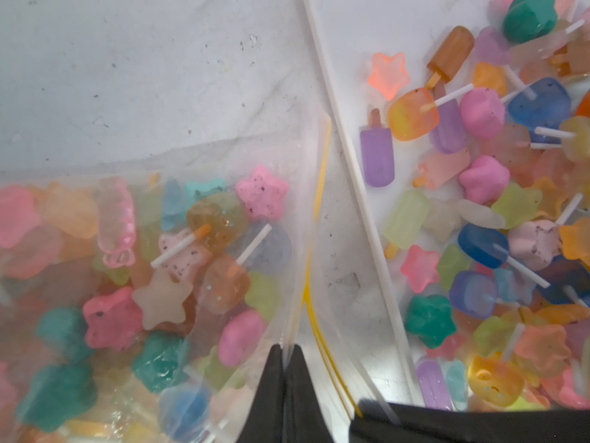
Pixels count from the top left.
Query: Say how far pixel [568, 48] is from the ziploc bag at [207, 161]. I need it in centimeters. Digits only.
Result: 19.0
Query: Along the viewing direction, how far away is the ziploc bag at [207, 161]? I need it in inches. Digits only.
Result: 4.6
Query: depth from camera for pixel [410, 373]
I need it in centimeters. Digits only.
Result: 13.0
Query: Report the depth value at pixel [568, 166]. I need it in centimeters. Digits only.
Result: 12.4
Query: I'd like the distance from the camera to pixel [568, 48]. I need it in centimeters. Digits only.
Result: 12.9
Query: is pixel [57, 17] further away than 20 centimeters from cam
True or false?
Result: false
